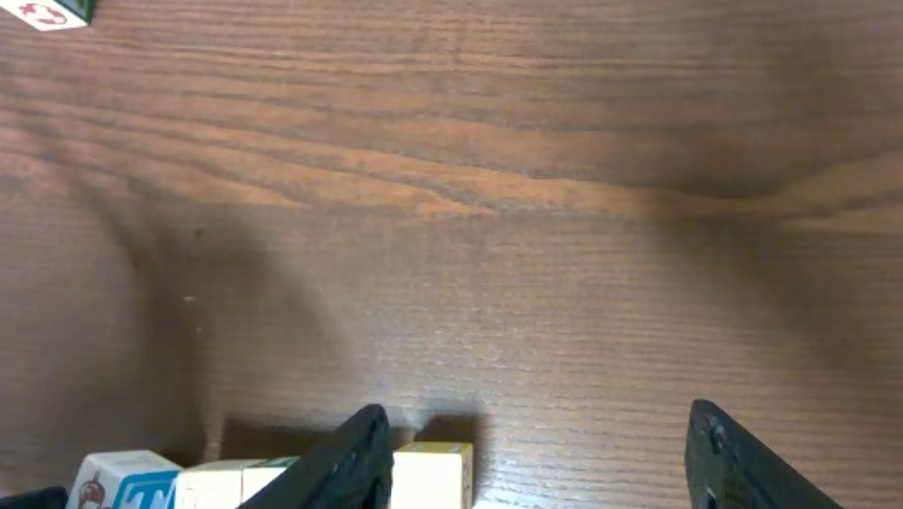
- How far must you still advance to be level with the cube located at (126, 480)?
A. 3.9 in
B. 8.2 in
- A
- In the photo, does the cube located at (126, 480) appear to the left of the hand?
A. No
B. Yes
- B
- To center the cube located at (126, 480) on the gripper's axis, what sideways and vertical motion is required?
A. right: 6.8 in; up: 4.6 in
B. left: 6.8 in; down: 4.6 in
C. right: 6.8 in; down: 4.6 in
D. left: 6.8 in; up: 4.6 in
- B
